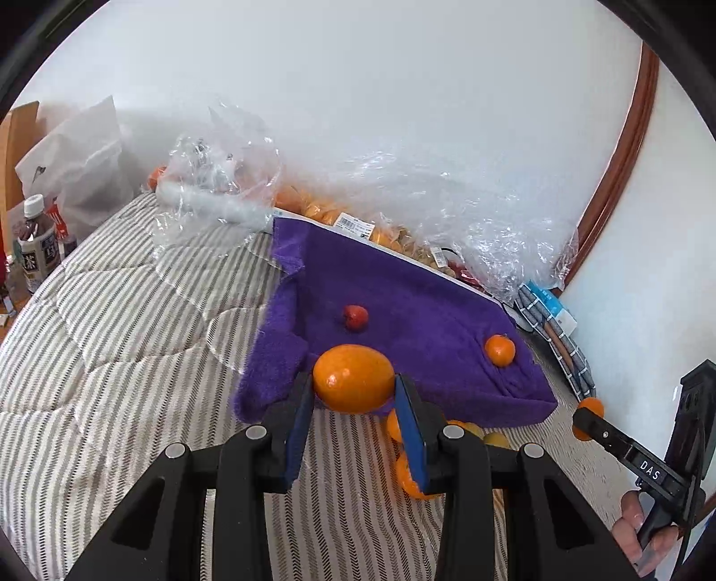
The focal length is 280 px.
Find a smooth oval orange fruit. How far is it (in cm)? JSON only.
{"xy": [354, 378], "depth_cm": 10.7}
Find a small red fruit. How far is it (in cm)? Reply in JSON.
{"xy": [356, 317], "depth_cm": 24.4}
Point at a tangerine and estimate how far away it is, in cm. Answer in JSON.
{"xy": [500, 351], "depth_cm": 30.5}
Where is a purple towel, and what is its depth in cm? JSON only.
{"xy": [421, 322], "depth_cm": 31.6}
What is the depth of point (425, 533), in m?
0.130
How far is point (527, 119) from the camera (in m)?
0.392
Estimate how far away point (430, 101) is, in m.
0.369
